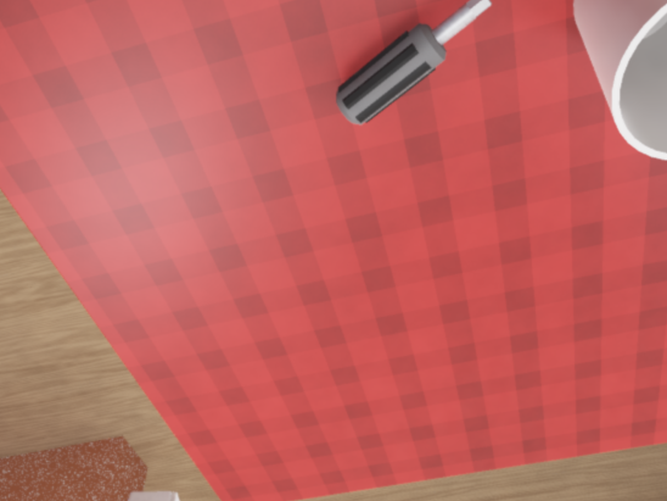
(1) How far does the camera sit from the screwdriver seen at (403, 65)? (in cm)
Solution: The depth of the screwdriver seen at (403, 65) is 36 cm.
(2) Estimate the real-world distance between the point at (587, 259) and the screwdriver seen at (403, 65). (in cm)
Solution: As the crow flies, the point at (587, 259) to the screwdriver seen at (403, 65) is 21 cm.
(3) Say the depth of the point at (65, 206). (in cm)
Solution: The point at (65, 206) appears at a camera distance of 43 cm.
